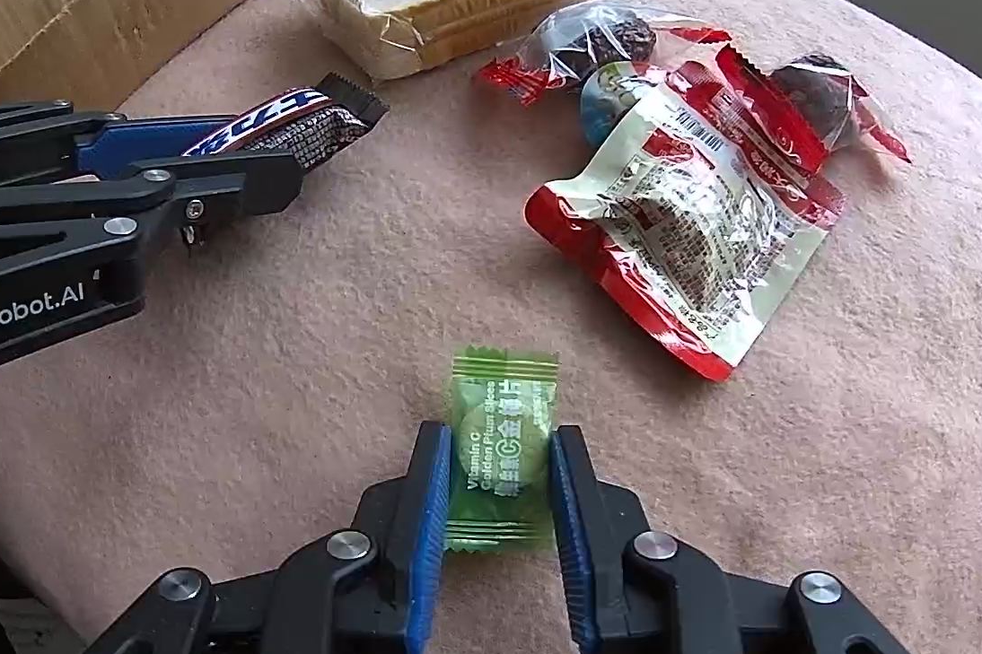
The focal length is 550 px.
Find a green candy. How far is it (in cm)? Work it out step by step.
Pixel: (497, 451)
Edge pixels: (495, 550), (506, 350)
Size in pixels = sqrt((506 - 495)**2 + (550 - 350)**2) = 200 px
Physical size ~ 4.7 cm
Depth = focal length * physical size / size in pixels = 550 * 4.7 / 200 = 12.9 cm
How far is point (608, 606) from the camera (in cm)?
6.8
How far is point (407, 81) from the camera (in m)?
0.197
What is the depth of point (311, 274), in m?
0.157
